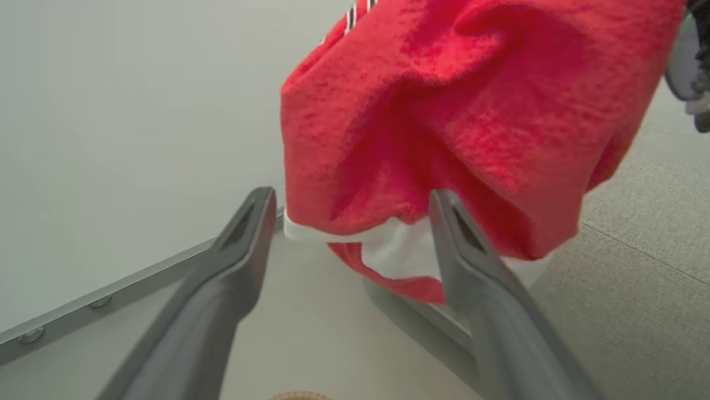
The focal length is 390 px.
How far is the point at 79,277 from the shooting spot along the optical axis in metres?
0.589

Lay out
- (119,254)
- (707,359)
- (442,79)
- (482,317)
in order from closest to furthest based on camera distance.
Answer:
(482,317) → (442,79) → (707,359) → (119,254)

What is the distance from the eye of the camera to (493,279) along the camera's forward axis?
0.266ft

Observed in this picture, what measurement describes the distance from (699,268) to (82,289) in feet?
2.606

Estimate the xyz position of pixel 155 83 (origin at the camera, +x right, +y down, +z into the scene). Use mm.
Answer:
(-285, -167, 531)

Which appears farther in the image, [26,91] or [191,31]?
[191,31]

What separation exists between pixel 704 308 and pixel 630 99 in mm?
354

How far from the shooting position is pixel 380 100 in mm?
118

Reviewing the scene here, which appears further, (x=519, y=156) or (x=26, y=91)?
(x=26, y=91)

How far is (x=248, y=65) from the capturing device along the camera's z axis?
61.6 cm

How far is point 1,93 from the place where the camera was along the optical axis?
416 mm

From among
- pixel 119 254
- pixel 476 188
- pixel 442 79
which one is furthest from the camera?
pixel 119 254

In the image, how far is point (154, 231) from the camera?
2.101ft

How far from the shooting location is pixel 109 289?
2.074ft

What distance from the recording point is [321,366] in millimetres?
616

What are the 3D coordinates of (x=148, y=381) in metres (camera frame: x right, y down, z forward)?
(-0.031, 0.028, 0.058)

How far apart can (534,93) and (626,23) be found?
2.9cm

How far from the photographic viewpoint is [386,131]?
12.8cm

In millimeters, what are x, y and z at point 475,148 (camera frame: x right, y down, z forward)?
(39, -17, 124)

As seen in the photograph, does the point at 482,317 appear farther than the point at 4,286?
No

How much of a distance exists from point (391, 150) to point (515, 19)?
0.177ft

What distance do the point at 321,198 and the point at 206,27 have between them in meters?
0.523

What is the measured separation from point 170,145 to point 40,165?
0.171 meters
